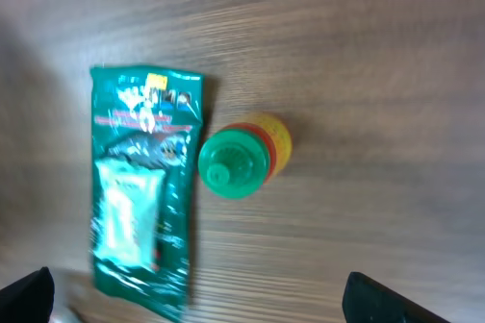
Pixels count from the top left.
<question>In the picture, would the packet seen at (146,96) be moved right or left to get to the green lid? Format: JSON</question>
<answer>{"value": "right"}</answer>
<question>For reaching the green lid, does the packet go up or down in the picture? Format: JSON</question>
<answer>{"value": "down"}</answer>
<question>If the robot picked up the green lid and carried it to the packet, would that object end up farther from the camera or closer to it than where it started? Format: JSON</question>
<answer>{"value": "farther"}</answer>
